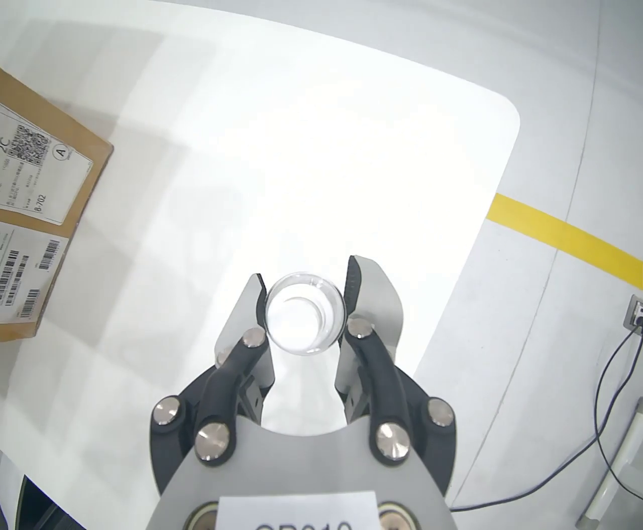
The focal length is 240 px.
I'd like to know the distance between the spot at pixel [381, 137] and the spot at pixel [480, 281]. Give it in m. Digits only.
0.679
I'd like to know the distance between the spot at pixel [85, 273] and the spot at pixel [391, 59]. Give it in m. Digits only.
0.380
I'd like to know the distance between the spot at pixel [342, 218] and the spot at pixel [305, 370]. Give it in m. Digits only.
0.136
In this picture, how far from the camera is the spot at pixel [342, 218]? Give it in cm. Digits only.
21.6
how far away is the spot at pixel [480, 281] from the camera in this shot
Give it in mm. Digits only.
709
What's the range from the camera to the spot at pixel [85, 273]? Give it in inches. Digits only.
9.5
